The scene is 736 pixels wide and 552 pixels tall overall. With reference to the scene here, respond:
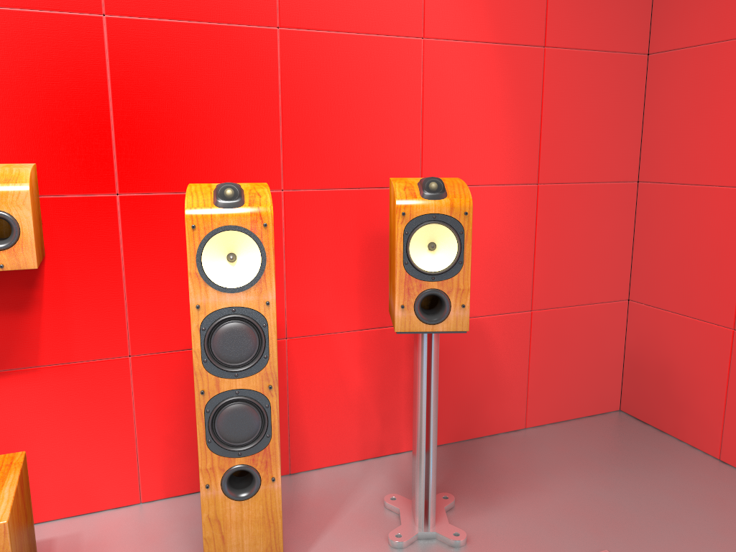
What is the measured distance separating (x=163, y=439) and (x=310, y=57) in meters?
1.32

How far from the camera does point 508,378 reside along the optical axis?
8.37 ft

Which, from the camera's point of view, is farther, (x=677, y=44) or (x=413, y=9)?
(x=677, y=44)

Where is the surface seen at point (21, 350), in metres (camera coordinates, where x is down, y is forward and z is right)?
(0.22, 1.86, -1.01)

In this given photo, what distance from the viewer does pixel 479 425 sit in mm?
2535

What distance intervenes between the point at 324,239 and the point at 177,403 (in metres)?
0.72

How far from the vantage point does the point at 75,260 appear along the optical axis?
1869 millimetres

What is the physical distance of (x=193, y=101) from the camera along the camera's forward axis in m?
1.91

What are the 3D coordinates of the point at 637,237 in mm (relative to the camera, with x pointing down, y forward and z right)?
(-160, 2650, 1119)

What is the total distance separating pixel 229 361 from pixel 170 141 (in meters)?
0.75

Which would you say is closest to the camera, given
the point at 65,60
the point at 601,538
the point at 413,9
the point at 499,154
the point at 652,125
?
the point at 65,60

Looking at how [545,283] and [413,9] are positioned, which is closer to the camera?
[413,9]

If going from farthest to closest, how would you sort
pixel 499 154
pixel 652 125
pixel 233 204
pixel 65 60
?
1. pixel 652 125
2. pixel 499 154
3. pixel 65 60
4. pixel 233 204

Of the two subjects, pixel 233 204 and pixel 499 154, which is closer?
pixel 233 204

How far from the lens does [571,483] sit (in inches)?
86.6

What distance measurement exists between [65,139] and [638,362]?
2314 mm

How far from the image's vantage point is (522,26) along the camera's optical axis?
7.52 feet

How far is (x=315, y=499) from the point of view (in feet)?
6.89

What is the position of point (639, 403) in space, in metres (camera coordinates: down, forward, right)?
(0.54, 2.71, 1.15)

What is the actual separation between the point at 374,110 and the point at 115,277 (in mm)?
986

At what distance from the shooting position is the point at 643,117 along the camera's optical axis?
259 cm

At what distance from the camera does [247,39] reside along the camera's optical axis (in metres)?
1.94

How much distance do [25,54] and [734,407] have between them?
255 cm
